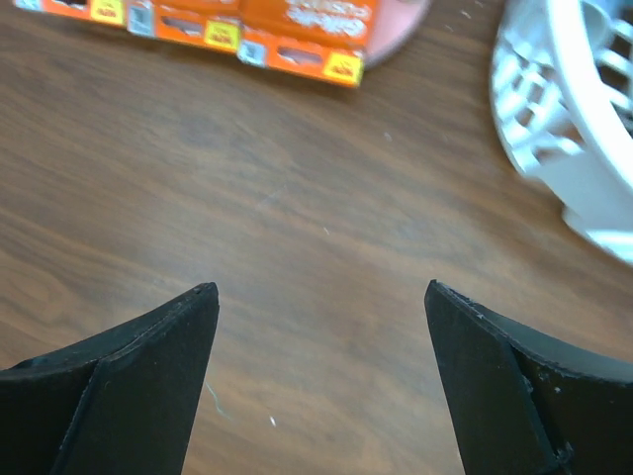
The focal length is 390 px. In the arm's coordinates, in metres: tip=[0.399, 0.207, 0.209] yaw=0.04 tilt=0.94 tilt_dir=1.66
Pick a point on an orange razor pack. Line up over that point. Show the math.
Orange razor pack: pixel (315, 39)
Where the gripper would land: (339, 278)
Gap right in the picture ≈ -0.016 m
Gap up in the picture ≈ 0.183 m
Picture right, in the arm's axes = (cos(yaw), sin(yaw)) = (cos(0.04), sin(0.04)) = (0.999, 0.040)
Picture up, in the arm's axes = (-sin(yaw), cos(yaw)) = (-0.040, 0.999)
Move = gap right · picture right + gap up · picture up = -0.016 · (0.999, 0.040) + 0.183 · (-0.040, 0.999) = (-0.023, 0.182) m
Target = tip + move = (0.399, 0.207) + (-0.023, 0.182) = (0.376, 0.389) m
Distance to move = √((-0.023)² + 0.182²) = 0.183 m
Lined up before moving (within 0.02 m)? 0.183 ≥ 0.02, so no
